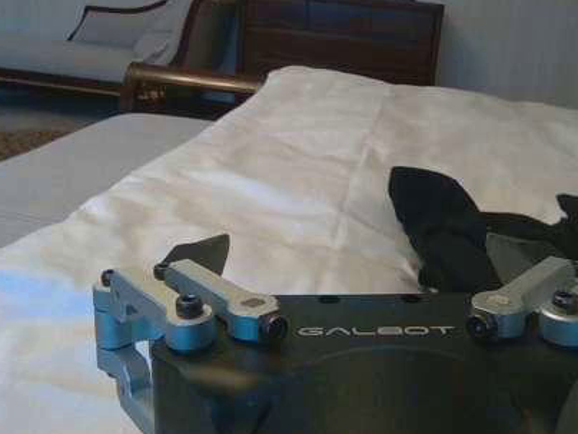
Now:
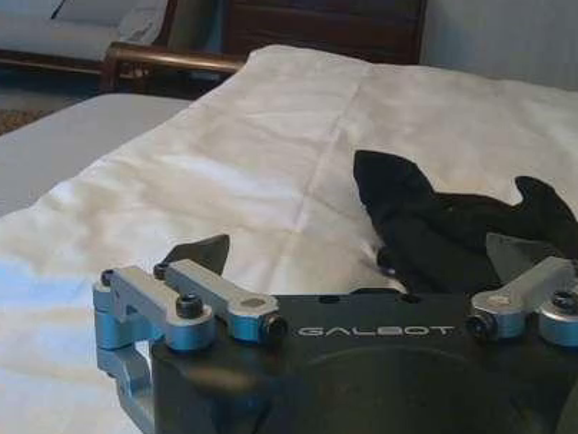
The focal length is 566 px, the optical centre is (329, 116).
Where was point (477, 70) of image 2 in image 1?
[491, 93]
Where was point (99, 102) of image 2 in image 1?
[119, 121]
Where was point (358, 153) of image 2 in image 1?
[395, 170]
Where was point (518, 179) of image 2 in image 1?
[560, 197]
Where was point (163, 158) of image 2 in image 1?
[193, 174]
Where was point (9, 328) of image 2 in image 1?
[51, 343]
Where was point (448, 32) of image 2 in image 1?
[462, 55]
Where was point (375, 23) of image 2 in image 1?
[390, 46]
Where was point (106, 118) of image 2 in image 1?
[126, 137]
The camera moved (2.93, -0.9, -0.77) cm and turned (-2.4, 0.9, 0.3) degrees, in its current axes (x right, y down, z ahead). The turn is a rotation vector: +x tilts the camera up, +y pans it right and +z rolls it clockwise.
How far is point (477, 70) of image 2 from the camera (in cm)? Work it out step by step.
In image 1: (491, 93)
Lens distortion: small
Corrected for the turn = (491, 93) rotated by (2.4, -0.9, -0.3) degrees = (482, 69)
Shift in x = 482 - 477 = 5 px, too small to triangulate
Depth ~ 364.6 cm
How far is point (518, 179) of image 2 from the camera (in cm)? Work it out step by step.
In image 1: (560, 197)
Lens distortion: small
Corrected for the turn = (560, 197) rotated by (2.4, -0.9, -0.3) degrees = (549, 171)
Shift in x = 549 - 518 = 31 px
Pixels from centre = 549 - 329 = 220 px
Depth = (focal length * move right - pixels from centre * move ahead) / shift = (566 * 2.93 - 220 * (-0.77)) / 31 = (1658.38 - (-169.4)) / 31 = 1827.78 / 31 = 59.0 cm
